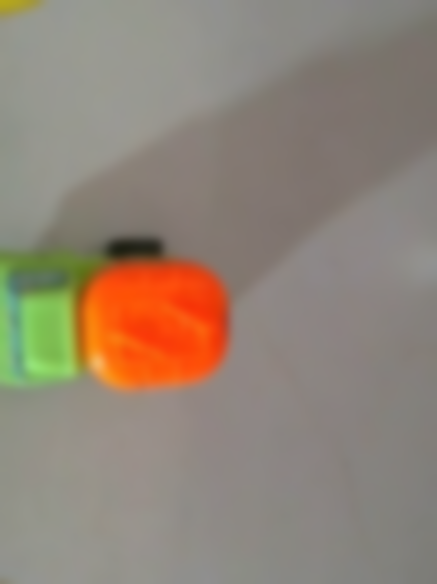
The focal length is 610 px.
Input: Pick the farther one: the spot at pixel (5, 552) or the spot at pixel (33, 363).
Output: spot at pixel (5, 552)
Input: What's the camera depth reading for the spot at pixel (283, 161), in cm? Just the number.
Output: 16.7
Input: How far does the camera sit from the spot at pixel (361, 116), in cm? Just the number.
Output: 17.4
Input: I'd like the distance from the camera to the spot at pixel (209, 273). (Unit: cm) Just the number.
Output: 12.6
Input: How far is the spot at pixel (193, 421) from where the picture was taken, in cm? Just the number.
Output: 16.0
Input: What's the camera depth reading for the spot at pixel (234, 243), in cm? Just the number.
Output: 16.3
